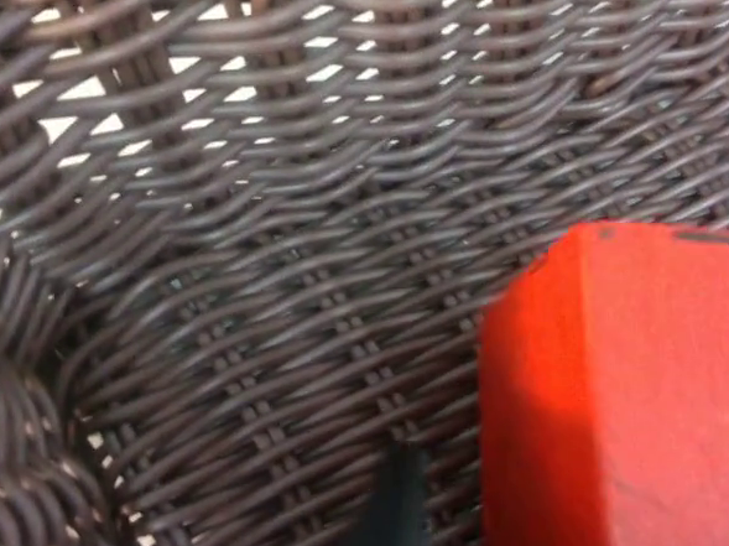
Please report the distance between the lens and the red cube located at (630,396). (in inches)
3.7 inches
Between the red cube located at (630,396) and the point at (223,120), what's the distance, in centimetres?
7.9 centimetres
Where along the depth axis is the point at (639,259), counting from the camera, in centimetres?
10.0 centimetres
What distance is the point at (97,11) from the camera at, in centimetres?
10.5 centimetres
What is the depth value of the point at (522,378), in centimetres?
11.7 centimetres
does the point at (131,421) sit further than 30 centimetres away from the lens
no
